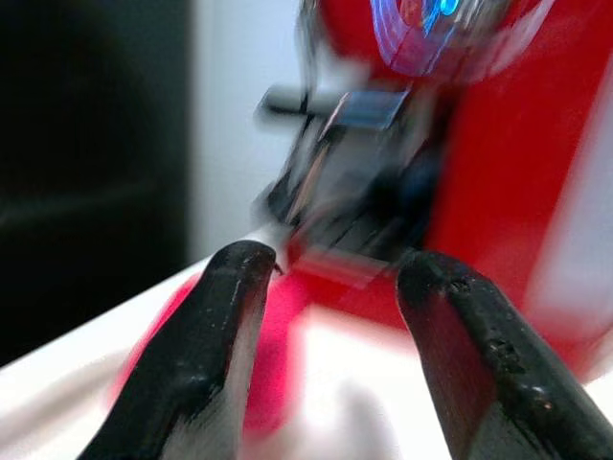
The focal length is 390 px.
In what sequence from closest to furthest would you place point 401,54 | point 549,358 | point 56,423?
point 549,358 < point 56,423 < point 401,54

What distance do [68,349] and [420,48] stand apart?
0.292m

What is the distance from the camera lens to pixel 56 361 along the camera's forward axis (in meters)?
0.238

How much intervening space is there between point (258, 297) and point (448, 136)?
204mm

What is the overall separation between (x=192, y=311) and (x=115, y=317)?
259 millimetres

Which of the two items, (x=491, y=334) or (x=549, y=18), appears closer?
(x=491, y=334)

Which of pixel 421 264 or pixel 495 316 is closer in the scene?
pixel 495 316

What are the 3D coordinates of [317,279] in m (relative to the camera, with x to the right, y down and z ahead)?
(0.011, 0.044, 0.308)

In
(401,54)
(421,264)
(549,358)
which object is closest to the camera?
(549,358)

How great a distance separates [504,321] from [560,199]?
7.73 inches

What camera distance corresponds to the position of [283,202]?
355 millimetres

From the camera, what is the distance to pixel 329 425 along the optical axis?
213 millimetres

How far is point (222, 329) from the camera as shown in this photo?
0.061m

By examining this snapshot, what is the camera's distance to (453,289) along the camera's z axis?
0.240 feet

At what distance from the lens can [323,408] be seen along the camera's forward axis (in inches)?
8.80

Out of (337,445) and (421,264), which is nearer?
(421,264)

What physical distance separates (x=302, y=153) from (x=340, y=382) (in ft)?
0.700

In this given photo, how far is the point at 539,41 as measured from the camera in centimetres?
20.3

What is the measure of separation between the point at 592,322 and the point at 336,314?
16.9 centimetres

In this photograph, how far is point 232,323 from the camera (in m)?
0.063

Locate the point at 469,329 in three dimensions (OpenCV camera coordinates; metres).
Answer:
(0.028, 0.018, 0.064)

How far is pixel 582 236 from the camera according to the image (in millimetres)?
223

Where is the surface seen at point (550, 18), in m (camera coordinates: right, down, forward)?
(0.128, -0.106, 0.197)
